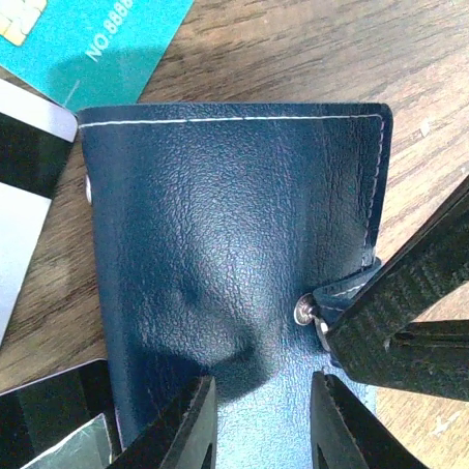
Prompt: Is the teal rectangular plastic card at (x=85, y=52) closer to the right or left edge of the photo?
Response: Left.

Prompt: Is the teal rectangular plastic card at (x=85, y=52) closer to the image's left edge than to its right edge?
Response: Yes.

